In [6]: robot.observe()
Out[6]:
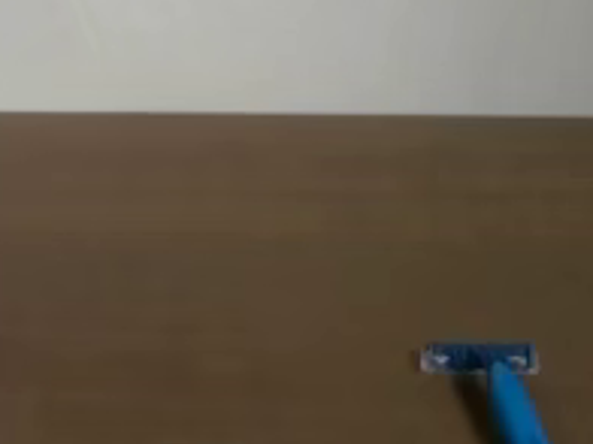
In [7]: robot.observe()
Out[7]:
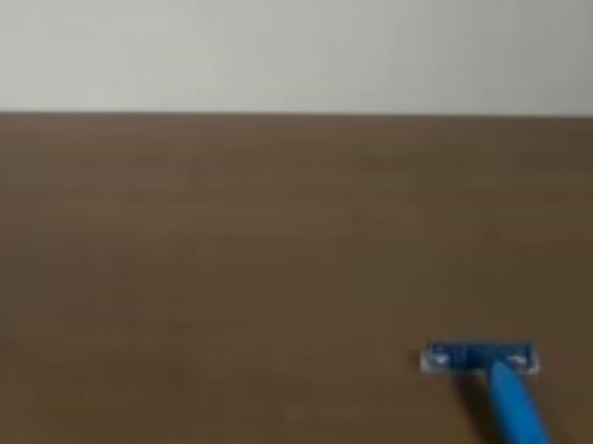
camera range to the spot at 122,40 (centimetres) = 60.1
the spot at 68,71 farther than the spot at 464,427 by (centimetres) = 22.0
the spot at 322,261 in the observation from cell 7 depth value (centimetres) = 48.2
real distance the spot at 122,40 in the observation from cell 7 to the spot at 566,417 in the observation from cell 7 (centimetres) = 34.1
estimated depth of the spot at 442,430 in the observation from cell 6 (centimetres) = 38.3
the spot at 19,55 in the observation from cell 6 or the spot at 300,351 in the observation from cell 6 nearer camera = spot at 300,351 in the observation from cell 6
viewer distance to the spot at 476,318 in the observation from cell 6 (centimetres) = 45.0
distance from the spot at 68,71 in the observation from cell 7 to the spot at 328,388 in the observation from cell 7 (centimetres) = 30.4
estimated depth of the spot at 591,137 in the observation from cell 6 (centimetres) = 62.9
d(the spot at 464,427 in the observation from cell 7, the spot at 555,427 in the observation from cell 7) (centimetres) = 3.3
